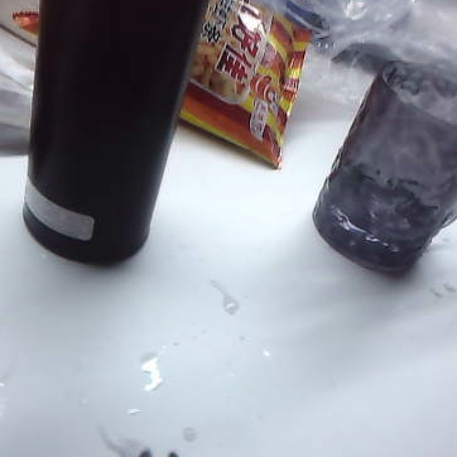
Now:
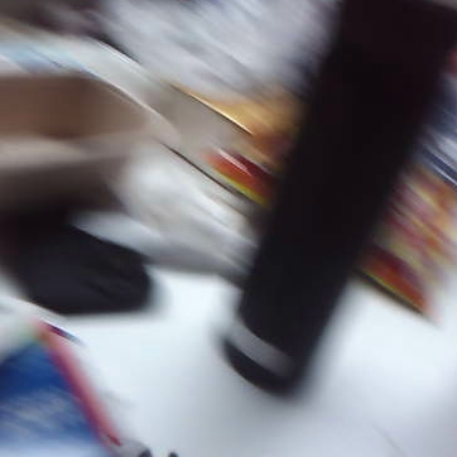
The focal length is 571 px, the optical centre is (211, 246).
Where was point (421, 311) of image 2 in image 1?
[271, 163]
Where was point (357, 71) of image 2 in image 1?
out of view
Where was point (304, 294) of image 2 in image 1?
[98, 148]
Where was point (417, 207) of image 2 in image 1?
[258, 51]
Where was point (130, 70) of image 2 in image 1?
out of view
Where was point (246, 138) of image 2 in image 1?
out of view
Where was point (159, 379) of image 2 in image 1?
out of view
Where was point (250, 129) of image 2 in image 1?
out of view
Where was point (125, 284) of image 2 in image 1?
out of view
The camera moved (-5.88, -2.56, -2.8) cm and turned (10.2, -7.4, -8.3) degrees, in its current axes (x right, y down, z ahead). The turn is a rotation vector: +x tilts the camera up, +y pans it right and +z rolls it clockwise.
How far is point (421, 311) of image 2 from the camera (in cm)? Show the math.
Same point in image 1: (271, 163)
Lens distortion: small
Without the rotation = (271, 163) rotated by (-10.2, 7.4, 8.3) degrees = (350, 279)
Parallax in x = 350 - 421 = -71 px
Pixels from centre = 350 - 211 = 139 px
Depth = (focal length * move right - pixels from centre * move ahead) / parallax = (571 * (-5.88) - 139 * (-2.8)) / (-71) = (-3357.48 - (-389.2)) / (-71) = -2968.28 / (-71) = 41.8 cm
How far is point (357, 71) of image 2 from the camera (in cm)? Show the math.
Same point in image 1: out of view, so can't triangulate
Depth by eye ≈ 22.9 cm
